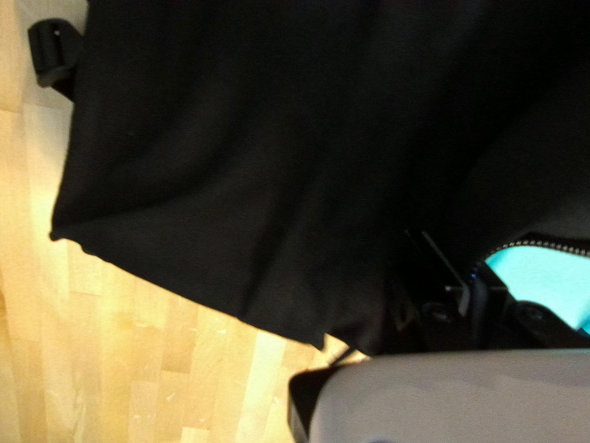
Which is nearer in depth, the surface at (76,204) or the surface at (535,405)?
surface at (535,405)
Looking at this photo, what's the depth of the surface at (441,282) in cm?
12.8
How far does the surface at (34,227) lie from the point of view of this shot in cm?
33.5
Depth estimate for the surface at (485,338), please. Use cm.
12.3
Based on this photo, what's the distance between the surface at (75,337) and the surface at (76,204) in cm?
22.2
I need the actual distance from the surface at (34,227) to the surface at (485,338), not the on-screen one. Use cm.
34.1
